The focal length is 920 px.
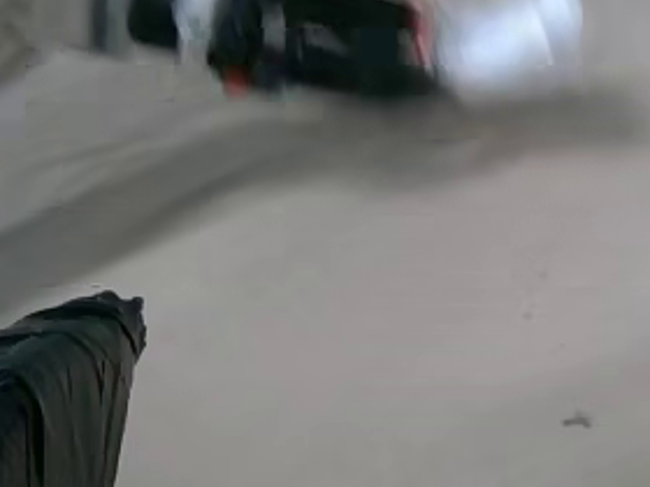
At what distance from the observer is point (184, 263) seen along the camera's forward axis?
382 millimetres

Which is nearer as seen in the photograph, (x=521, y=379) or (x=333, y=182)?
(x=521, y=379)

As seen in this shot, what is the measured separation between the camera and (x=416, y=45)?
39.8cm

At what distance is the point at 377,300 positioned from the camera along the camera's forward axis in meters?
0.34

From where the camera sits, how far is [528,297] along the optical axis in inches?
13.07

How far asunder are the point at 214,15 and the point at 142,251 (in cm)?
10.4

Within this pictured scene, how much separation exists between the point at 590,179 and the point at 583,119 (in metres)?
0.05

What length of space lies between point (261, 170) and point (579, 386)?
19.2 centimetres

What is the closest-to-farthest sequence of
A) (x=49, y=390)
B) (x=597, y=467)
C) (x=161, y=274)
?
(x=49, y=390), (x=597, y=467), (x=161, y=274)

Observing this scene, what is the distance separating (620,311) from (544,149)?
0.11 meters

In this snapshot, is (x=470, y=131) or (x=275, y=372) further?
(x=470, y=131)

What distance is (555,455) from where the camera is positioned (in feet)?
0.91

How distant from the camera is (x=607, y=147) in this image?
399 mm

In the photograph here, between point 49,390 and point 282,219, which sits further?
point 282,219

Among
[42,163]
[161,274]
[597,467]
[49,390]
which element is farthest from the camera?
[42,163]

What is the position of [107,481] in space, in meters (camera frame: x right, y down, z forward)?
(-0.022, 0.024, 0.094)

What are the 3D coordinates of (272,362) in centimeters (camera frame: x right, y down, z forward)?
(-1.8, 4.3, 32.7)

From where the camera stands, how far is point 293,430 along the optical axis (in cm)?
30.1

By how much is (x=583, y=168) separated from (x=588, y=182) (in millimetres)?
10

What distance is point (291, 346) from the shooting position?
13.07 inches

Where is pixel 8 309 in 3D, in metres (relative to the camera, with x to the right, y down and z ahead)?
(-0.129, 0.027, 0.374)

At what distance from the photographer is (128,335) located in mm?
100

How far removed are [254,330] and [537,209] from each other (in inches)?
4.94
